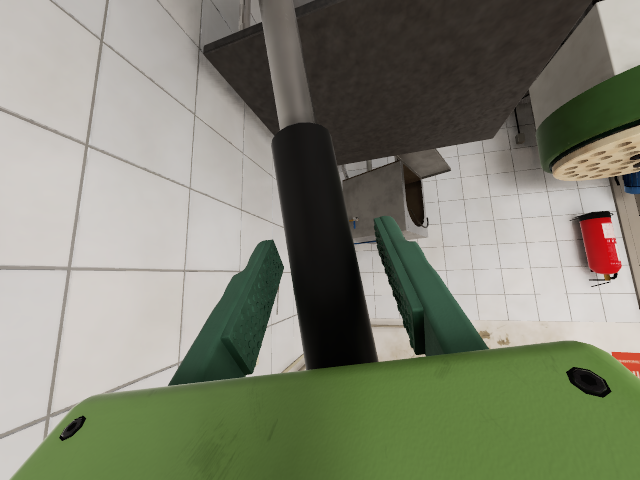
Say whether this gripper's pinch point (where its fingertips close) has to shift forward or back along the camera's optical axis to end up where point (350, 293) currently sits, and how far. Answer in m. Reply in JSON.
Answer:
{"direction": "back", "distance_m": 0.046}

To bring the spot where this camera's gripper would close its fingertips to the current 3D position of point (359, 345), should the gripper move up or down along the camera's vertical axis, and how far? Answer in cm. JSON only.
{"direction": "down", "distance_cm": 4.5}

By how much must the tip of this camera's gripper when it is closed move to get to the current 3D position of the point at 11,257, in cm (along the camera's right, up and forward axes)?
(-41.1, -2.4, 15.7)

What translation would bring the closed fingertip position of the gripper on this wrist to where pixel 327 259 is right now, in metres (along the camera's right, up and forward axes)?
(-0.001, -0.010, -0.045)

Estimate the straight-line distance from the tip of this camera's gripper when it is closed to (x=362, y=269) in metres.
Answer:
2.093

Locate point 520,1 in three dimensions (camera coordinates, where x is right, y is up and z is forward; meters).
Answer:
(0.450, 0.535, 0.515)

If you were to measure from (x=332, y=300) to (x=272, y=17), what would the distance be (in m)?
0.162

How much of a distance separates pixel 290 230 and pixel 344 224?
2.6 centimetres

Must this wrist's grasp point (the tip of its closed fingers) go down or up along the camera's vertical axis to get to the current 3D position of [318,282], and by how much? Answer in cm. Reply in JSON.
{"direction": "down", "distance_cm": 1.9}

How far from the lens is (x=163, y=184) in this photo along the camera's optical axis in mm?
516

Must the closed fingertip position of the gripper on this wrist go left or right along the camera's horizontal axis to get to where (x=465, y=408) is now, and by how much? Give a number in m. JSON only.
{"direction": "right", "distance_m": 0.018}

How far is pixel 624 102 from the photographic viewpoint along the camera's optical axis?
114.8cm

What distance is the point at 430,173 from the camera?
161.9cm

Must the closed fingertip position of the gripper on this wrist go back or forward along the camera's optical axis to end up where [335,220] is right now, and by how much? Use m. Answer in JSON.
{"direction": "back", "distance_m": 0.040}

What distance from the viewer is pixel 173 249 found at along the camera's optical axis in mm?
527

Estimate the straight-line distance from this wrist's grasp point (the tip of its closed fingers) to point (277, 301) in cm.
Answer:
81.1

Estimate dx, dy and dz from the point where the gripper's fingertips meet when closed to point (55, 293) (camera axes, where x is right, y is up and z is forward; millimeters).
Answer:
(-395, -80, 193)

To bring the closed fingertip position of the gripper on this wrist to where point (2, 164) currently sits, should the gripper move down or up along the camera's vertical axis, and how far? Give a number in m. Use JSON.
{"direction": "up", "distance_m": 0.098}

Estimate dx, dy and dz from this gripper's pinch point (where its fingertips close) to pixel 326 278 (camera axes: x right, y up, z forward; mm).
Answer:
(-1, -18, -47)

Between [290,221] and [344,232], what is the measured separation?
1.03 inches
